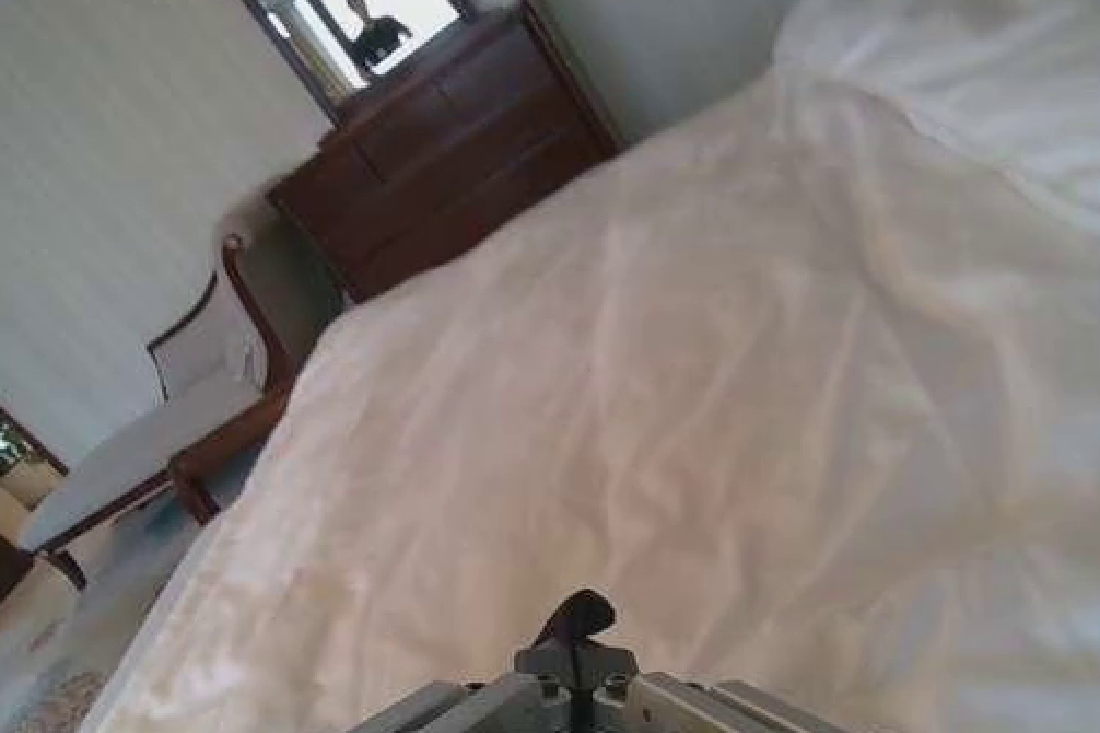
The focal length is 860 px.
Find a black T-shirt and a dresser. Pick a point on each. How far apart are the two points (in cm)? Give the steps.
Black T-shirt: pixel (379, 38), depth ≈ 322.1 cm
Dresser: pixel (482, 125), depth ≈ 293.2 cm
Offset across the image ≈ 60.7 cm
Depth offset = 322.1 - 293.2 = 28.9 cm
Straight-line distance = sqrt(offset across the image^2 + depth offset^2) = sqrt(60.7^2 + 28.9^2) = 67.2 cm
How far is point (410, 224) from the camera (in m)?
3.132
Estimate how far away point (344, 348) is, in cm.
155.1
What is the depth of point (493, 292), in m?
1.280
